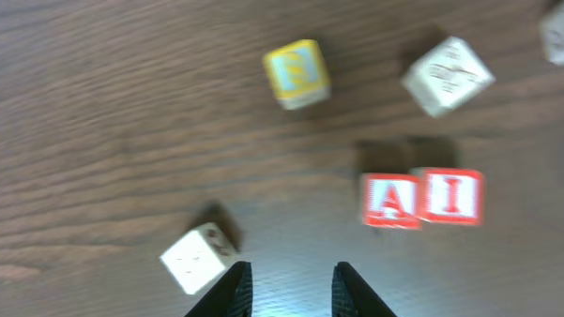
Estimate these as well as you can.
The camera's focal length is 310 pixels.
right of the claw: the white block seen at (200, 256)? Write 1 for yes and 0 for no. 0
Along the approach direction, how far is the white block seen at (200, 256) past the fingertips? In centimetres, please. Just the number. 7.3
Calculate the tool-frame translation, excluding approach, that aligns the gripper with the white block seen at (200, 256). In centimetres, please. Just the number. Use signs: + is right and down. -5.4, 5.8
